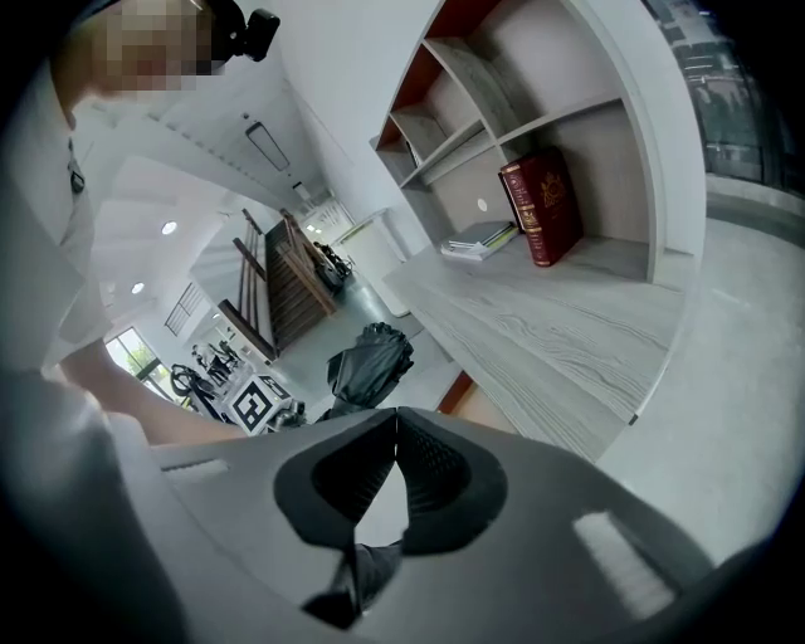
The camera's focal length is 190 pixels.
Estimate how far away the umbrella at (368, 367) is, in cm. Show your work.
Actual size: about 13.8 cm
Edges: (336, 400), (403, 333)
Size in pixels = sqrt((403 - 336)^2 + (400 - 333)^2) = 95 px
Distance = focal length * actual size / size in pixels = 190 * 13.8 / 95 = 27.6 cm
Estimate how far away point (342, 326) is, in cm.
213.7
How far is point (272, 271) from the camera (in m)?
3.704
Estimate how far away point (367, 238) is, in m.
1.202
